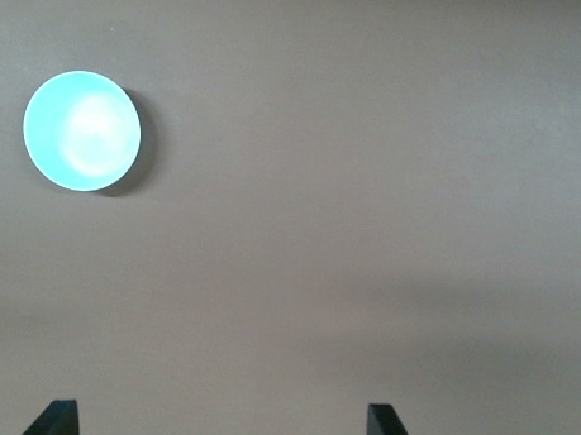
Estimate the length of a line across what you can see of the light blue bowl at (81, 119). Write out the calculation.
Real size: about 11.9 cm
Edges: (41, 171), (122, 91)
Apparent size = sqrt((122 - 41)^2 + (171 - 91)^2) = 114 px
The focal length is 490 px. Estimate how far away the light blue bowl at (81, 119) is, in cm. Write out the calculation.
Depth = focal length * real size / apparent size = 490 * 11.9 / 114 = 51.1 cm
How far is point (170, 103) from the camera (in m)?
0.533
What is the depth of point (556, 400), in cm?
56.1
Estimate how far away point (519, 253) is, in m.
0.542
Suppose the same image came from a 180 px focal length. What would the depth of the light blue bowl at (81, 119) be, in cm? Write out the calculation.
Depth = focal length * real size / apparent size = 180 * 11.9 / 114 = 18.8 cm
